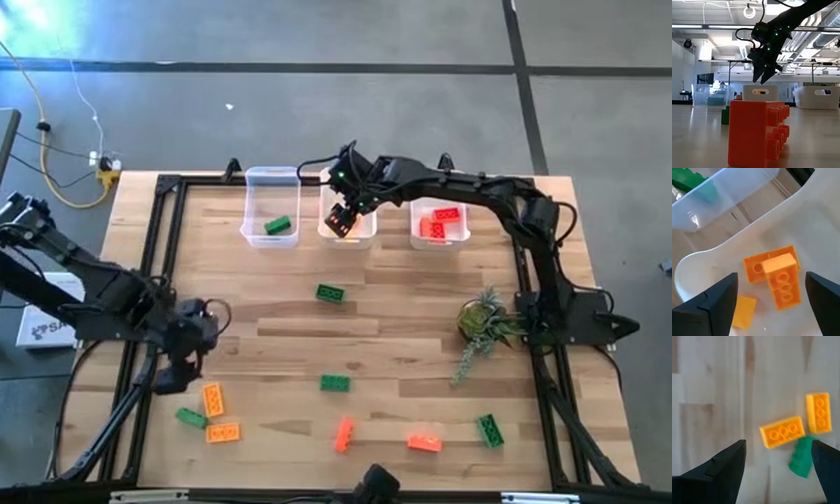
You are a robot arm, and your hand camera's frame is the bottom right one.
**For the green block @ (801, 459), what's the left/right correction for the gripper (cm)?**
Best guess: 4.3 centimeters to the right.

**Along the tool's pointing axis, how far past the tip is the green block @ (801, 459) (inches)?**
About 4.3 inches along the axis.

